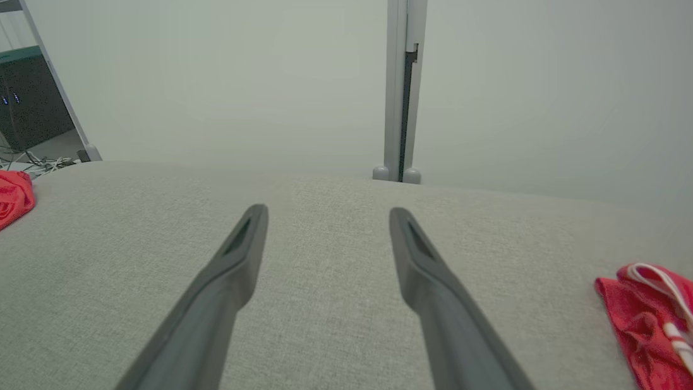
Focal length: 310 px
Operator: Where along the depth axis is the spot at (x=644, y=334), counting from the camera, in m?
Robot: Roughly 0.197 m from the viewpoint.
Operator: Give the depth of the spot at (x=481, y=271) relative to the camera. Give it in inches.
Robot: Somewhere near 10.7 in.
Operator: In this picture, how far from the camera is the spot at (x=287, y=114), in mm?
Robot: Depth: 713 mm.
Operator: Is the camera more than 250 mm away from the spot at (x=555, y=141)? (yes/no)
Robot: Yes.
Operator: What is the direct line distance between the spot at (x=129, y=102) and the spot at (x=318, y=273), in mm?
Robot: My estimate is 872 mm.
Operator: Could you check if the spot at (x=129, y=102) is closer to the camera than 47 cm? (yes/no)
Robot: No.
